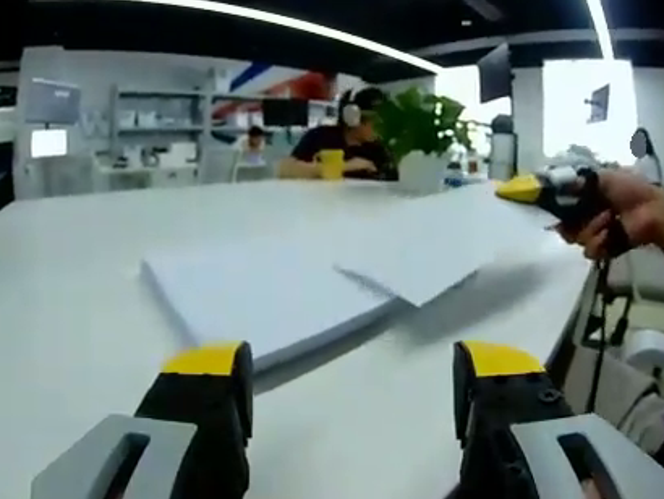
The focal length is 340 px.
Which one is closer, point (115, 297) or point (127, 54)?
point (115, 297)

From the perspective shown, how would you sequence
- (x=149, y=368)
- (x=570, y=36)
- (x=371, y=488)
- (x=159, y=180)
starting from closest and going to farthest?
(x=371, y=488) → (x=149, y=368) → (x=159, y=180) → (x=570, y=36)

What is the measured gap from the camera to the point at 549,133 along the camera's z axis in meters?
4.43

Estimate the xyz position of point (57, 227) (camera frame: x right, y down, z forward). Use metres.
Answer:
(-0.515, -0.018, 0.489)

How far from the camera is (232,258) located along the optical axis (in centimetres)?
32.8

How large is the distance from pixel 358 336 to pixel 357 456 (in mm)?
108

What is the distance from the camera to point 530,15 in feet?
10.49

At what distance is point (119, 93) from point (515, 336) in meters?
5.36

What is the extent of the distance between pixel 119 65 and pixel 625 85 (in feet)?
25.45

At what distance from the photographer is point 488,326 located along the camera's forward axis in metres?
0.23

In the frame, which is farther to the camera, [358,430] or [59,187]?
[59,187]

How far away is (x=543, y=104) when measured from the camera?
443.7cm

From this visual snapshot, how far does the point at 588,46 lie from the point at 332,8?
4.00m

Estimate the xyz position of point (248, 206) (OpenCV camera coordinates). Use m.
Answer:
(-0.189, -0.094, 0.754)

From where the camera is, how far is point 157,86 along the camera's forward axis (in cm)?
434.1

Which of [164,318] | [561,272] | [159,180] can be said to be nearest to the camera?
[164,318]

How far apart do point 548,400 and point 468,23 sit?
519.7 cm

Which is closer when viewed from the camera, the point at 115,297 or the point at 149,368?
the point at 149,368

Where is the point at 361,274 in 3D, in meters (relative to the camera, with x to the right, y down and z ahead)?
(0.025, 0.021, 0.287)

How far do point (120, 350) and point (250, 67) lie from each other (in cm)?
583.7

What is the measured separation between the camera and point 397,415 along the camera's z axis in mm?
153

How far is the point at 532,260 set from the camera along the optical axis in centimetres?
37.0

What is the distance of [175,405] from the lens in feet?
0.25
